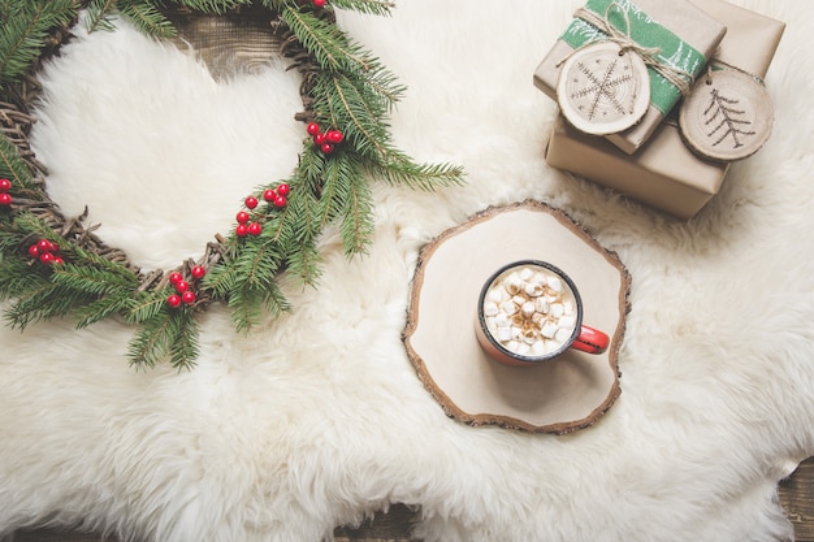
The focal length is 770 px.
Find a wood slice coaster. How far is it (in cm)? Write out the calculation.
Position in the image: (454, 321)
Opposite edges: (475, 217), (558, 433)
Span in pixels = √((558 - 475)² + (433 - 217)²) = 231 px
Actual span ≈ 21.7 cm
Distance = focal length · actual span / span in pixels = 770 · 21.7 / 231 = 72.3 cm
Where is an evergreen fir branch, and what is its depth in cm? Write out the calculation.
Position in the image: (349, 202)
Opposite edges: (340, 154), (358, 252)
Span in pixels = √((358 - 340)² + (252 - 154)²) = 100 px
Actual span ≈ 9.4 cm
Distance = focal length · actual span / span in pixels = 770 · 9.4 / 100 = 72.4 cm
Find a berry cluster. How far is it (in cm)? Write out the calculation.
Position in the image: (252, 204)
Opposite edges: (236, 233), (288, 185)
Span in pixels = √((288 - 236)² + (233 - 185)²) = 71 px
Actual span ≈ 6.5 cm
Distance = focal length · actual span / span in pixels = 770 · 6.5 / 71 = 70.5 cm
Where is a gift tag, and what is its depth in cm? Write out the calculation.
Position in the image: (603, 89)
Opposite edges: (558, 102), (648, 76)
Span in pixels = √((648 - 558)² + (102 - 76)²) = 94 px
Actual span ≈ 8.1 cm
Distance = focal length · actual span / span in pixels = 770 · 8.1 / 94 = 66.4 cm
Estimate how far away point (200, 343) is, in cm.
72.7
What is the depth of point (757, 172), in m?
0.729
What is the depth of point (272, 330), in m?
0.729
